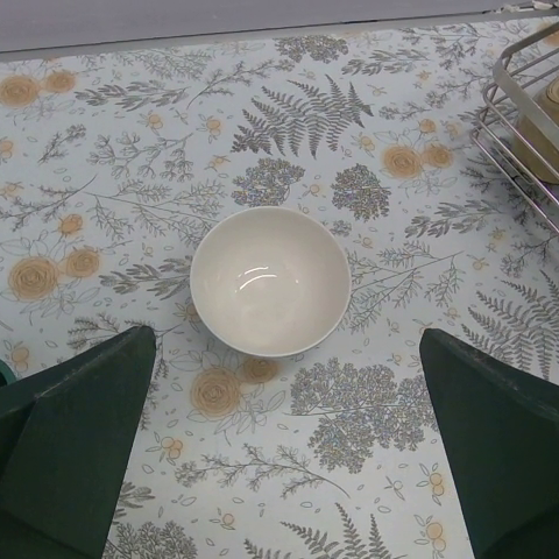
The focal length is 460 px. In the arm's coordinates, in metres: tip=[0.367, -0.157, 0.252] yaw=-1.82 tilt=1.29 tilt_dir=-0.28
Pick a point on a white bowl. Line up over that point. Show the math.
White bowl: at (270, 282)
Going straight down, the gripper lands at: (252, 421)
Error right in the picture ≈ 0.011 m
Error up in the picture ≈ 0.115 m
Picture right, in the arm's axes = (cos(yaw), sin(yaw)) = (cos(-1.82), sin(-1.82)) = (-0.247, -0.969)
Picture up, in the arm's axes = (-sin(yaw), cos(yaw)) = (0.969, -0.247)
Move = error right · picture right + error up · picture up = 0.011 · (-0.247, -0.969) + 0.115 · (0.969, -0.247) = (0.109, -0.039) m
Target = tip + move = (0.367, -0.157) + (0.109, -0.039) = (0.476, -0.196) m
Distance to move = √(0.109² + (-0.039)²) = 0.116 m
Already lined up (within 0.02 m)? 0.116 ≥ 0.02, so no
